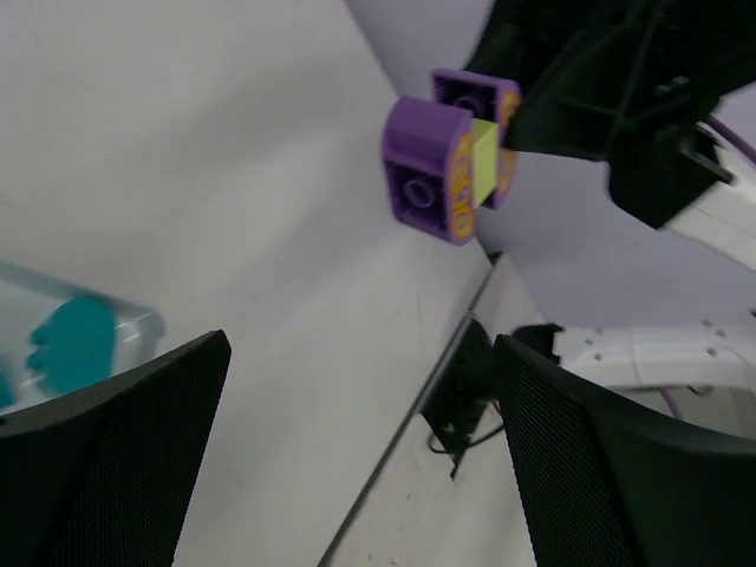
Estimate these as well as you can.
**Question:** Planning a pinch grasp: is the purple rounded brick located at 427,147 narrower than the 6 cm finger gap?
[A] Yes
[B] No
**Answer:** [A]

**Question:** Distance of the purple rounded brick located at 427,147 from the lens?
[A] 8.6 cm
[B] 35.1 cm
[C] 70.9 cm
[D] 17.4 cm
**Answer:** [D]

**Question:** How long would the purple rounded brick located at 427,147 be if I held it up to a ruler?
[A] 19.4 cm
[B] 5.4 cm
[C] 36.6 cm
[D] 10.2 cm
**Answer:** [B]

